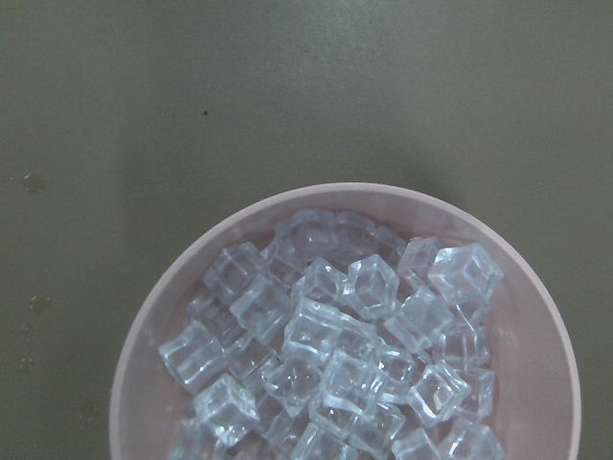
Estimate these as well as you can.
Find the real distance, not the image one, between the spot at (169, 183) and the spot at (355, 386). In metres, please. Digits only.
0.164

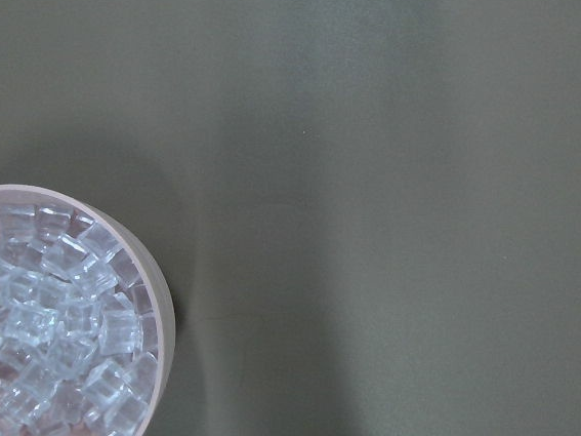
Find the real distance, not the image one, between the spot at (201, 89) and the spot at (295, 340). In metres, please. Digits only.
0.211

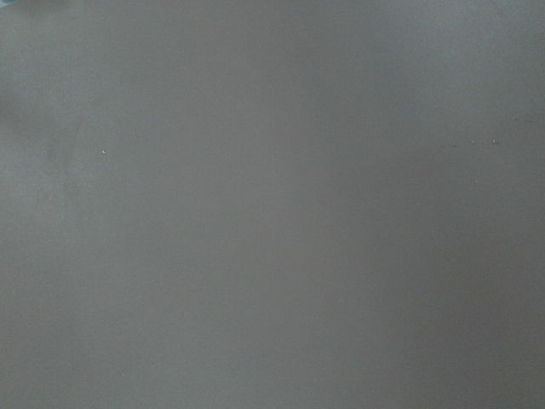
Find the real distance, not the image one, between the spot at (8, 135) and the spot at (454, 130). In metres, please. Digits only.
0.488

